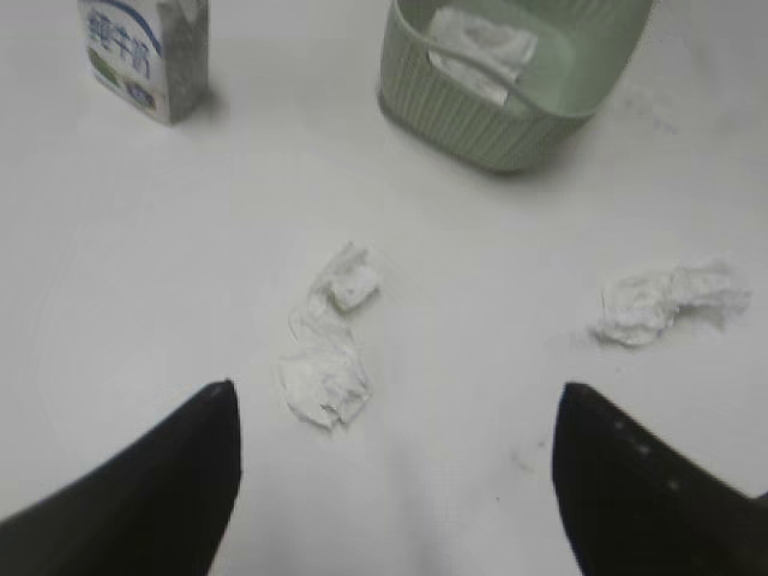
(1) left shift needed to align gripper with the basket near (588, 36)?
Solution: no
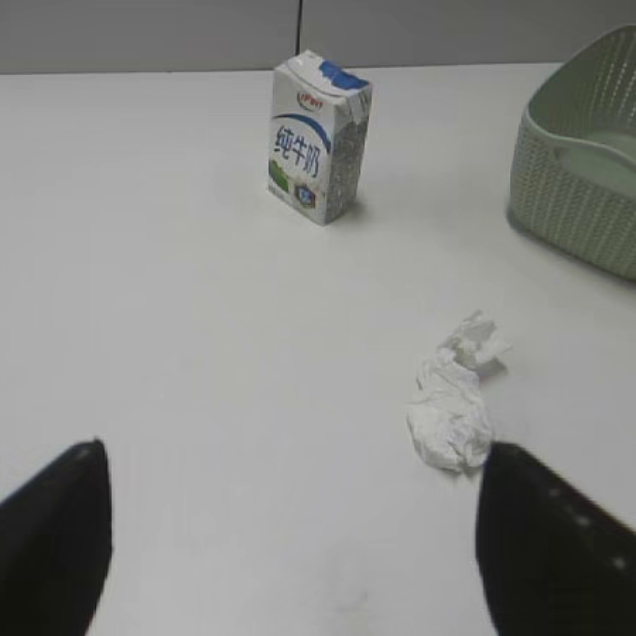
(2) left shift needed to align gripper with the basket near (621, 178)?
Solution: no
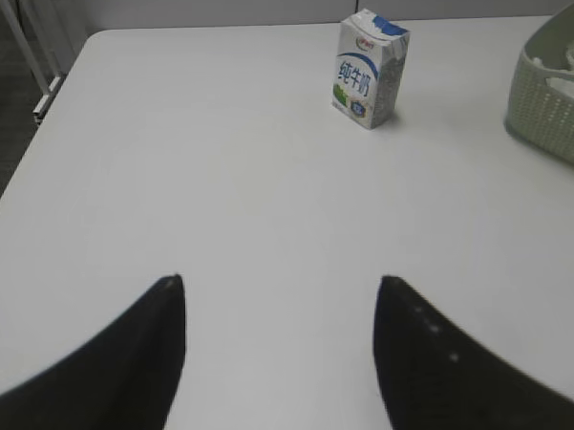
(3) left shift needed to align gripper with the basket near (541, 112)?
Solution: no
